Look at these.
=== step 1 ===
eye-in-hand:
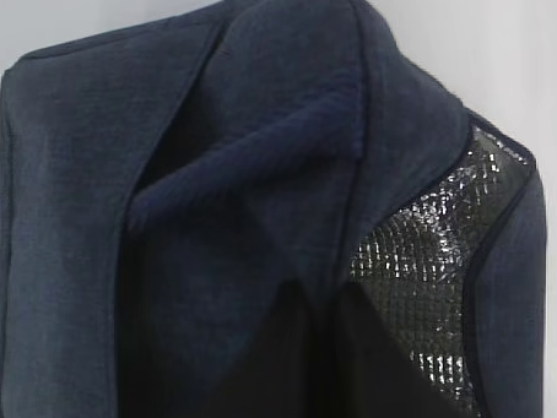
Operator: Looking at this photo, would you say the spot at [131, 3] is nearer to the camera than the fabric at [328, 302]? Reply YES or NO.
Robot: NO.
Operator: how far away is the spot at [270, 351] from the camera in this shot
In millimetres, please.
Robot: 91 millimeters.
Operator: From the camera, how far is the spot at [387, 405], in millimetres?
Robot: 77 millimeters.
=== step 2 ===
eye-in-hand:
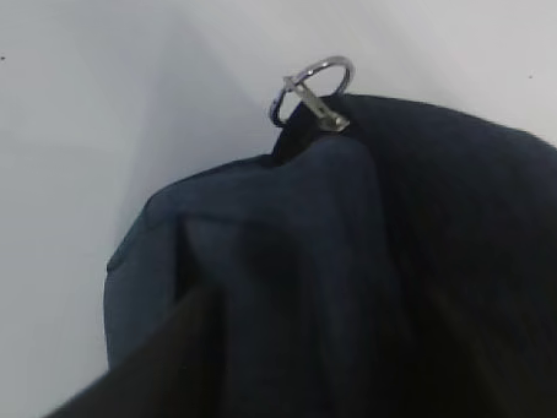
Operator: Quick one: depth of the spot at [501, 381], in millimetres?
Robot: 82 millimeters.
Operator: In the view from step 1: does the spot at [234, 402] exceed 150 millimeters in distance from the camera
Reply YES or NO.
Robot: NO.
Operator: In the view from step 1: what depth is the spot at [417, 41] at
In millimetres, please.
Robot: 366 millimeters.
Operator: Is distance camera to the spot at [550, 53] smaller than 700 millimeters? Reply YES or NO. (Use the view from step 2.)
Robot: YES.
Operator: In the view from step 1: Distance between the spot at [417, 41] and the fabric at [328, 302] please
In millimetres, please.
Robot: 295 millimeters.
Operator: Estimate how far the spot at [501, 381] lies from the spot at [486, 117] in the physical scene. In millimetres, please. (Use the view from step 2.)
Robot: 230 millimeters.
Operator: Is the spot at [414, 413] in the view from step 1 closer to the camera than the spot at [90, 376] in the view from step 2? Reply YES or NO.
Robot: YES.
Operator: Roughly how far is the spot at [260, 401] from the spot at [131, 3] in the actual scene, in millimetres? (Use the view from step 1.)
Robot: 292 millimeters.
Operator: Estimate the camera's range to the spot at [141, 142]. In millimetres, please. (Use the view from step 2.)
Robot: 260 millimeters.
